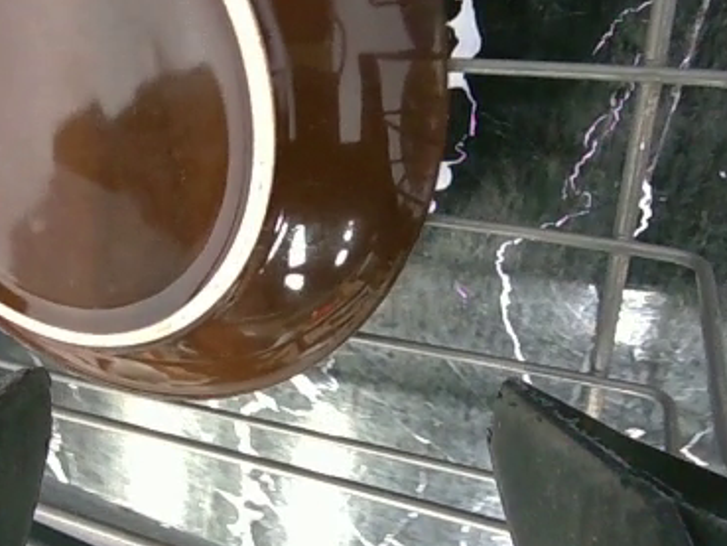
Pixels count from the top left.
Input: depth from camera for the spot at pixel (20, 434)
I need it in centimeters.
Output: 12.5
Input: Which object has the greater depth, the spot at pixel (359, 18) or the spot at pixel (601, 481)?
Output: spot at pixel (359, 18)
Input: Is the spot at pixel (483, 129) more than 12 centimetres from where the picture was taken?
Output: yes
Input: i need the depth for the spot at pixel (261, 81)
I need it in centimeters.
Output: 12.8
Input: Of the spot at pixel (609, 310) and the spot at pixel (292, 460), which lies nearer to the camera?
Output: spot at pixel (609, 310)
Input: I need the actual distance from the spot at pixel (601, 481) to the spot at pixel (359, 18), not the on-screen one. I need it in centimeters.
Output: 8.2
